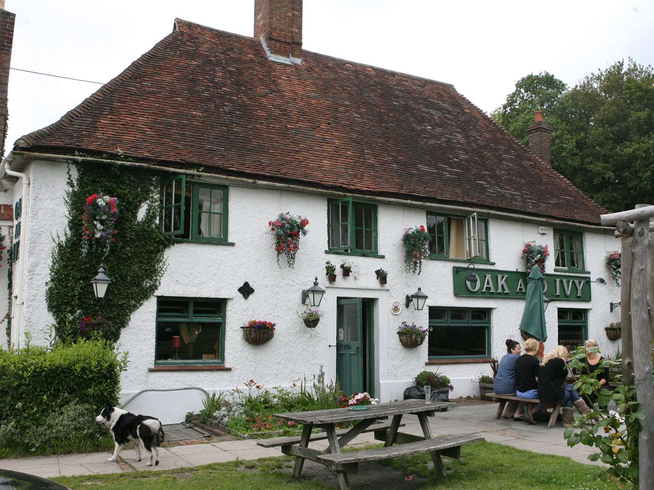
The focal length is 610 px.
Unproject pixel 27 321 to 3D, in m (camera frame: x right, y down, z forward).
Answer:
(-5.05, 1.29, 10.12)

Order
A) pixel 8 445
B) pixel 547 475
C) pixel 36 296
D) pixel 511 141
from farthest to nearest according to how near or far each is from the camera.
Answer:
pixel 511 141
pixel 36 296
pixel 8 445
pixel 547 475

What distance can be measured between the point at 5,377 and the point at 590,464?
7.93 metres

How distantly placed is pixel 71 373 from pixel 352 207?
672 centimetres

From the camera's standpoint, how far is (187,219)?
11.7 metres

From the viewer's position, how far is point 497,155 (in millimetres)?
18329

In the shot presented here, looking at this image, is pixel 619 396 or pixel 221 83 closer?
pixel 619 396

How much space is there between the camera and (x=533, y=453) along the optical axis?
27.3ft

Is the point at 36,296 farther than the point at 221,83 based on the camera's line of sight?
No

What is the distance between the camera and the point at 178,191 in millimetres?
11685

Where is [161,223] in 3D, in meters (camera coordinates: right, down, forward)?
(-3.13, -0.40, 11.41)

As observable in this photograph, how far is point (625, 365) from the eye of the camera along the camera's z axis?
17.5 ft

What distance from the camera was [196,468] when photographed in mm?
7744

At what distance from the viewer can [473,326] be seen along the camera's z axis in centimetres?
1529

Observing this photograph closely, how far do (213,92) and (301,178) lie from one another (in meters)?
3.25

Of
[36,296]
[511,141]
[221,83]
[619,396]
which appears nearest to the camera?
[619,396]

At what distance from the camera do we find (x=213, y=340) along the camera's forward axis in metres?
11.8

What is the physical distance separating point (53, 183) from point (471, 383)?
10.3 meters

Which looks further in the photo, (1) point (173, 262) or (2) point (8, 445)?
(1) point (173, 262)

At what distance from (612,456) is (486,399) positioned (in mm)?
9449

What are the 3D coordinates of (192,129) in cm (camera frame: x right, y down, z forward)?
(-282, -243, 1261)

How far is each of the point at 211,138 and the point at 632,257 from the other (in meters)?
9.18

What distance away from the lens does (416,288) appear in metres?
14.2
